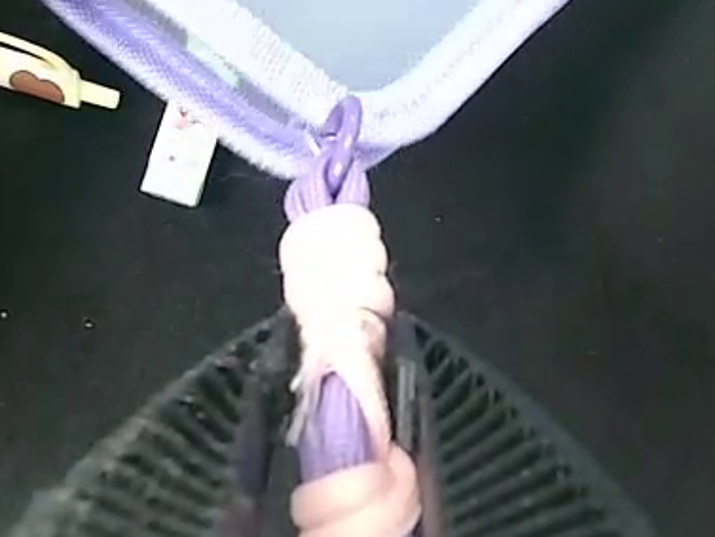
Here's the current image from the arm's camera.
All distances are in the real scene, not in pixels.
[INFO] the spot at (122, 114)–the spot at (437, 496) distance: 195 millimetres
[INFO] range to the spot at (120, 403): 263 millimetres
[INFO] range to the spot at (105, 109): 260 millimetres
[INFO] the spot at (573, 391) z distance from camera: 286 millimetres
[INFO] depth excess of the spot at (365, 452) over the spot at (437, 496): 21 millimetres
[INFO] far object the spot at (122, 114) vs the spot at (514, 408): the spot at (122, 114)
